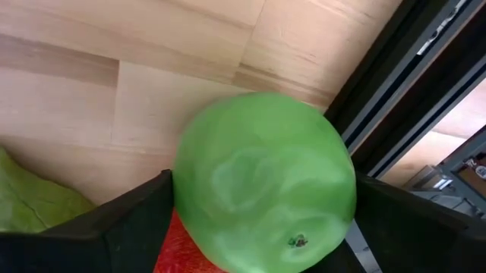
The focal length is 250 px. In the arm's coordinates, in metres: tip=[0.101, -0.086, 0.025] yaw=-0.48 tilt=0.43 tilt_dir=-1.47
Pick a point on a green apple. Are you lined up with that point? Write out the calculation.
Green apple: at (266, 182)
Spot straight below the gripper: (241, 122)
Error right in the picture ≈ -0.008 m, after correcting for the viewing angle (in raw pixels, the point is right of the landing spot)
Error up in the picture ≈ 0.025 m, after correcting for the viewing angle (in raw pixels, the point is below the landing spot)
Picture right, in the arm's axes = (cos(yaw), sin(yaw)) = (cos(-0.48), sin(-0.48)) = (0.887, -0.462)
Picture up, in the arm's axes = (-sin(yaw), cos(yaw)) = (0.462, 0.887)
Move = error right × picture right + error up × picture up = -0.008 × (0.887, -0.462) + 0.025 × (0.462, 0.887) = (0.004, 0.026) m
Goal = tip + move = (0.101, -0.086) + (0.004, 0.026) = (0.105, -0.060) m
Length of the move = √(0.004² + 0.026²) = 0.026 m
Lined up (within 0.02 m)? 0.026 ≥ 0.02, so no
